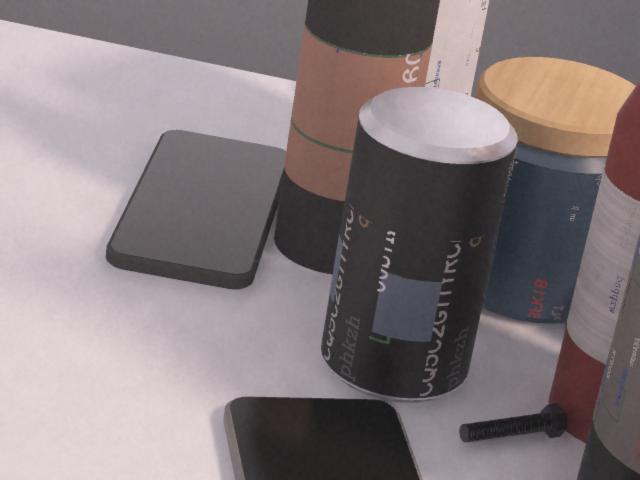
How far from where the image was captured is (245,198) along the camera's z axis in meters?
0.880

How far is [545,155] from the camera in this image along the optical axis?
78.6cm

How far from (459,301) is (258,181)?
19.9 cm

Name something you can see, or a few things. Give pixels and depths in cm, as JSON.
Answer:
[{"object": "bolt", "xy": [517, 425], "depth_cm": 73.3}]

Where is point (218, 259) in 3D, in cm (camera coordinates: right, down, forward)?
(-4.8, 0.9, 82.2)

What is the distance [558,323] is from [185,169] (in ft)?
0.685

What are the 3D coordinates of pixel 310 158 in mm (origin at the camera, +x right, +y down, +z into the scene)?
(-4, -38, 819)

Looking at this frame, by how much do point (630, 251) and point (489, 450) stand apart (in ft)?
0.337

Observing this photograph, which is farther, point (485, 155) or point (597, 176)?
point (597, 176)

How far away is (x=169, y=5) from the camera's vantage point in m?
3.172

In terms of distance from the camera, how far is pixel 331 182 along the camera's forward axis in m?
0.819

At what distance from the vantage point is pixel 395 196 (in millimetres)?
704

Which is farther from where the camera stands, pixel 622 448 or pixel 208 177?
pixel 208 177

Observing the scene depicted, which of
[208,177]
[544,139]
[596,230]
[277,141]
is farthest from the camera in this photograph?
[277,141]

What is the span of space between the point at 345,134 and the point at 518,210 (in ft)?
0.284

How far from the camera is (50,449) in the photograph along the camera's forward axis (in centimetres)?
68.8

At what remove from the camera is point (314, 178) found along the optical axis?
82.2 cm

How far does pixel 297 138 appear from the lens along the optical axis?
82.4 cm
